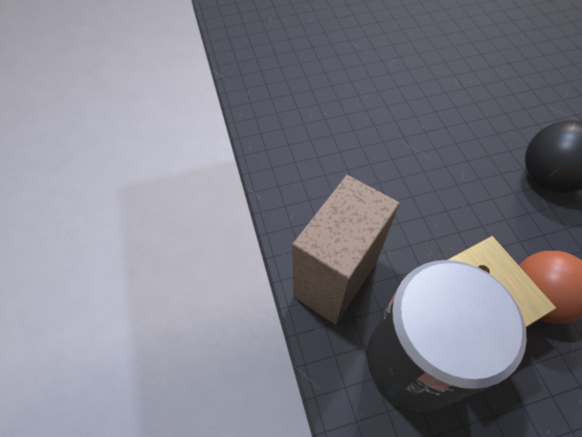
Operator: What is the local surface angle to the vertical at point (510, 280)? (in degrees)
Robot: 90
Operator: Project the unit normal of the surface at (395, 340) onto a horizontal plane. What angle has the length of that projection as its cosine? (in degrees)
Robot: 1
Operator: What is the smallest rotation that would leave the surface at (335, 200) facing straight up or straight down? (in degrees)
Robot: 0
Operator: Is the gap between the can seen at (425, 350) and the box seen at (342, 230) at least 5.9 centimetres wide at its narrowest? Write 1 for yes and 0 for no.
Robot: 0
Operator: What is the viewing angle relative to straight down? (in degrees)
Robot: 31
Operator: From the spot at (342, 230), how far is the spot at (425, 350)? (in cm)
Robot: 9.1
